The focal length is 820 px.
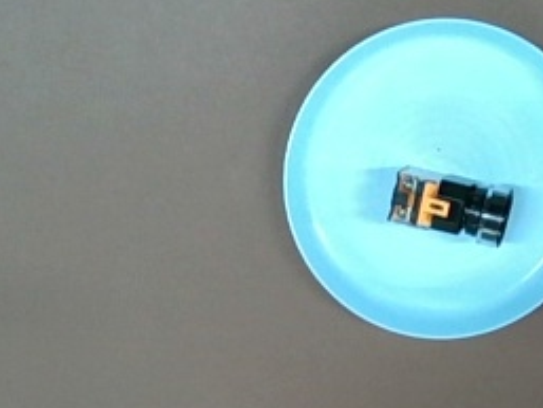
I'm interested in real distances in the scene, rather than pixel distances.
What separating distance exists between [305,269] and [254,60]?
5.02 inches

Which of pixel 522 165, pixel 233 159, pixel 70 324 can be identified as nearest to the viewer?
pixel 522 165

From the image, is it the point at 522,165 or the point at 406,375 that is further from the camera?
the point at 406,375

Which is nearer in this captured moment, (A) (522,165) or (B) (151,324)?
(A) (522,165)

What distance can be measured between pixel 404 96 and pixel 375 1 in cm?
5.5

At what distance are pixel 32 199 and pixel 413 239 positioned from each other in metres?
0.235

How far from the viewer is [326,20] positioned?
48.9 centimetres

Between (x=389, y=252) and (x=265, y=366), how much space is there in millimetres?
113

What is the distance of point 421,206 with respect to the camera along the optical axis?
0.458 meters

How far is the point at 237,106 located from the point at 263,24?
0.161 ft

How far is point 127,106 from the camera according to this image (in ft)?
1.697

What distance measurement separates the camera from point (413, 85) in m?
0.481

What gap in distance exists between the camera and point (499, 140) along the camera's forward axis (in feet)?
1.566

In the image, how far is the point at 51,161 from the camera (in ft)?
1.744

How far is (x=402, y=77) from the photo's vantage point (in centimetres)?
48.1

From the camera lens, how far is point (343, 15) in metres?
0.486

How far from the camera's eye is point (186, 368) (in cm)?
54.1

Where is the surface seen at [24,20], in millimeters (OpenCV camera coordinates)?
(-139, -103, 519)

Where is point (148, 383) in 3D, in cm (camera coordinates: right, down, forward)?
(-8.0, 11.9, 54.8)

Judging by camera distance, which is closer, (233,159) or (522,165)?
(522,165)

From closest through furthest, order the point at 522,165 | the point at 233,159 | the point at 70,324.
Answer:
1. the point at 522,165
2. the point at 233,159
3. the point at 70,324

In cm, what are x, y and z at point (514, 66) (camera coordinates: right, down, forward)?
(13.8, -7.8, 46.5)

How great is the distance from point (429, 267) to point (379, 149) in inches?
3.08
